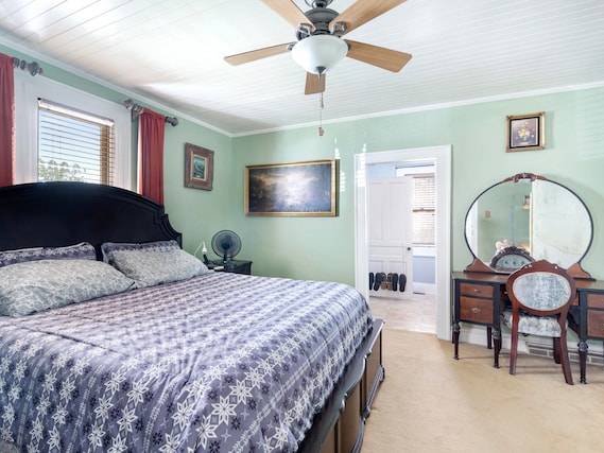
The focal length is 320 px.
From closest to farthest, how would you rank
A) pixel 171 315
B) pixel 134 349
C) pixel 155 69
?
pixel 134 349 → pixel 171 315 → pixel 155 69

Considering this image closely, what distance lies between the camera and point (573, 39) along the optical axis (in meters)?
2.30

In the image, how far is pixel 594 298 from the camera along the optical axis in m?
2.66

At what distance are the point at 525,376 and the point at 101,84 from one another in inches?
175

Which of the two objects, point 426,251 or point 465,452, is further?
point 426,251

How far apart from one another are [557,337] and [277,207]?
3.17 meters

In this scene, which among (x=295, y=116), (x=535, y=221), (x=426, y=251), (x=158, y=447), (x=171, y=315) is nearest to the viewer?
(x=158, y=447)

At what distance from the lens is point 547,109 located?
10.4 feet

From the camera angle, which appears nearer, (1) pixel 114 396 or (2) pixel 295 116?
(1) pixel 114 396

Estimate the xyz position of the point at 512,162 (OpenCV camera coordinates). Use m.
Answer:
(2.13, -0.65, 3.33)

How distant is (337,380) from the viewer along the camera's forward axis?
1.64m

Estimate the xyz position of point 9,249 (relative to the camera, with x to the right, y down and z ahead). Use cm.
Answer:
(-196, 16, 203)

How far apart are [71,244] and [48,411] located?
1.60 metres

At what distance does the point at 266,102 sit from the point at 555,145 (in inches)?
114

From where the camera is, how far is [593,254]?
3.08 meters

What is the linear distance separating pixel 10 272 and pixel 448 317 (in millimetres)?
3784

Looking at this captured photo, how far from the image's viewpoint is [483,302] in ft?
9.70

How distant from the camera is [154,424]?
94 cm

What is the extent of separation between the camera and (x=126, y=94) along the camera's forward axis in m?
3.02

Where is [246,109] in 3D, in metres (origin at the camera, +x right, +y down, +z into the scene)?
(-0.64, -1.34, 3.62)

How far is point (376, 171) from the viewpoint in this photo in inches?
233

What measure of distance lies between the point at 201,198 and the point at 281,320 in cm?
283

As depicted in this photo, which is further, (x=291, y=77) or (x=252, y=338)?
(x=291, y=77)
